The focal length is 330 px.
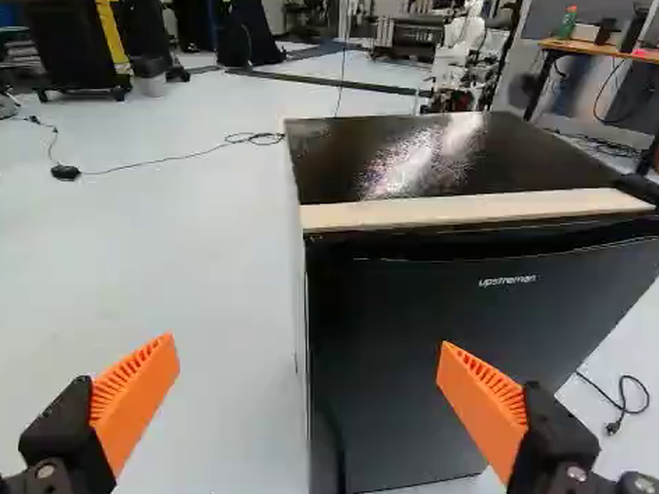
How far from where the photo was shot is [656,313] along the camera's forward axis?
55.17 inches

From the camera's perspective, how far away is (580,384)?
3.595 ft

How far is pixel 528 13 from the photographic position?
2794mm

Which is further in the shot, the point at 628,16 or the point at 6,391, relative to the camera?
the point at 628,16

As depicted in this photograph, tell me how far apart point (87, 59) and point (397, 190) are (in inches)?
170.82

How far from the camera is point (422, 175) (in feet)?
1.545

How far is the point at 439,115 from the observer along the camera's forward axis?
2.253ft

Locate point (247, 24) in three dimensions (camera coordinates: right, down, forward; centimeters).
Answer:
(-115.8, -312.5, 490.5)

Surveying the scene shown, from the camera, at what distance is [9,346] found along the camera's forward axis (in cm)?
107.0

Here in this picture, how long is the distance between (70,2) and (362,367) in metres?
4.189

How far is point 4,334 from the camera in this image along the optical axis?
111.3 centimetres

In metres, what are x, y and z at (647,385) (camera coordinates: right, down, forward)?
(1.059, 0.465, 1.108)

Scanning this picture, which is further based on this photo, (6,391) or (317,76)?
(317,76)

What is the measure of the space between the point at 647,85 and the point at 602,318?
10.495 ft

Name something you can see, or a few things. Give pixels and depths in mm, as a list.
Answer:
- pale blue floor (187,263): 1489 mm
- pale strip (479,210): 401 mm

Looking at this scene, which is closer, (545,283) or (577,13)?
(545,283)

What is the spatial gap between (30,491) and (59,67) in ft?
15.338

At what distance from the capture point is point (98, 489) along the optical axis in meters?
0.104
